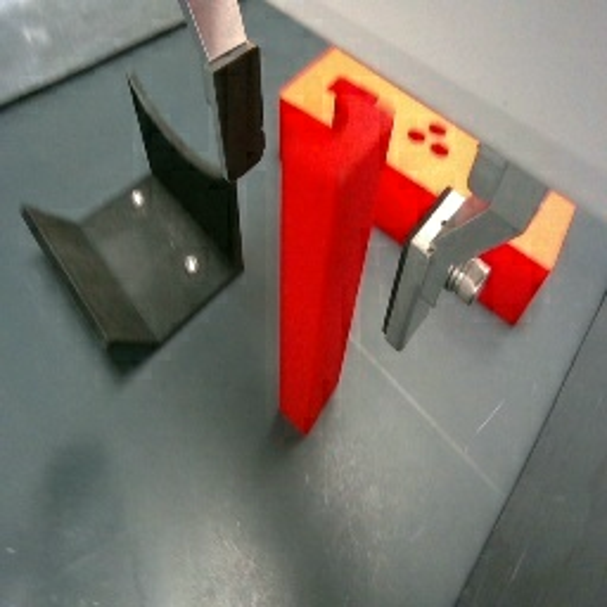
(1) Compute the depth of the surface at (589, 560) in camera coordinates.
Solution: about 167 mm
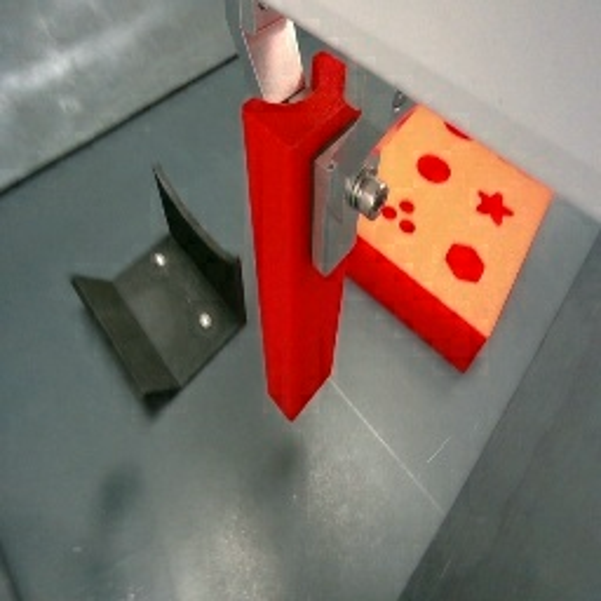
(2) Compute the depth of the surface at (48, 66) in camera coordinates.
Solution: about 431 mm
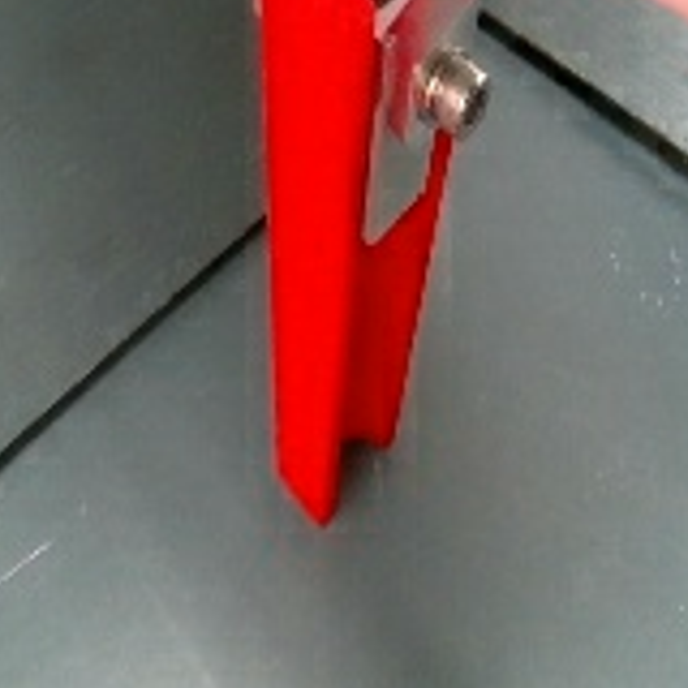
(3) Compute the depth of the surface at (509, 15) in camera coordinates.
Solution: about 328 mm
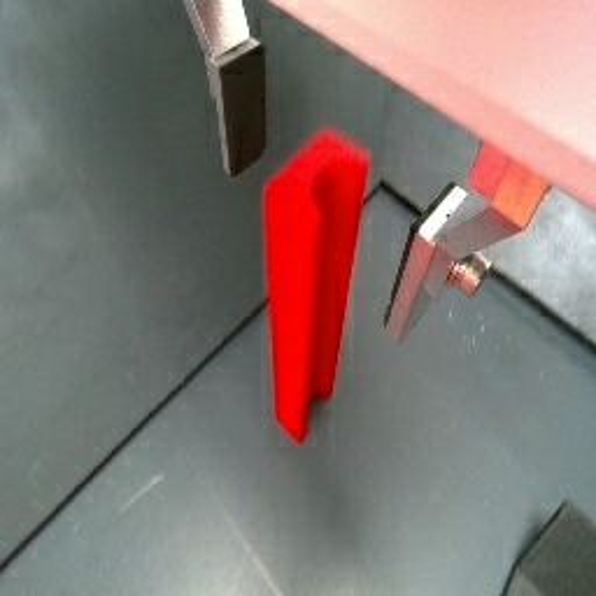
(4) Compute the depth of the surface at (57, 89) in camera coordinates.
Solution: about 207 mm
